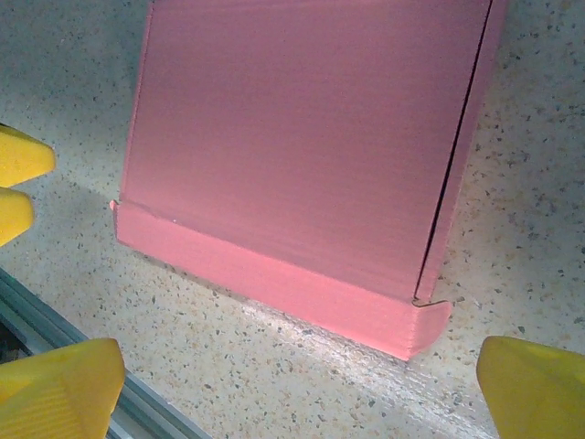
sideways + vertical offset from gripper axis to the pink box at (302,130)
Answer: right by 0.1 in / up by 1.4 in
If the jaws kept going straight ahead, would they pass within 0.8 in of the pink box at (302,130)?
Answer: no
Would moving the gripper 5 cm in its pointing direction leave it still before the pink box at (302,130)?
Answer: yes
